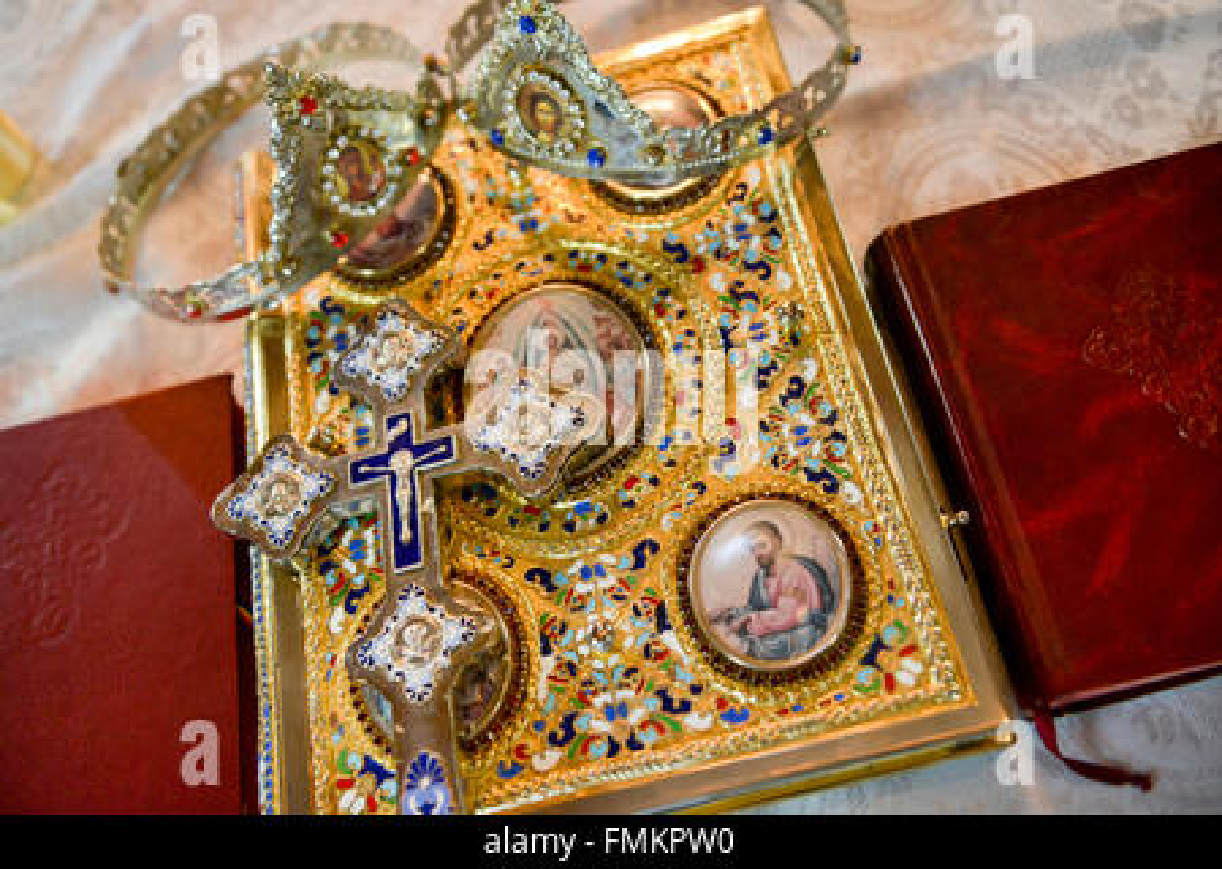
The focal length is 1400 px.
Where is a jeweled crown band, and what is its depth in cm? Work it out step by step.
Position in the image: (205, 131)
Endpoints: (131, 294), (359, 23)
Apparent span = sqrt((359 - 131)^2 + (294 - 23)^2) = 354 px
Physical span: about 17.0 cm
Distance from the camera = focal length * physical span / apparent span = 1400 * 17.0 / 354 = 67.2 cm
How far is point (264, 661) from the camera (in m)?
0.559
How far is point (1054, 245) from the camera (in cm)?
55.5
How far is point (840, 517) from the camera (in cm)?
53.8
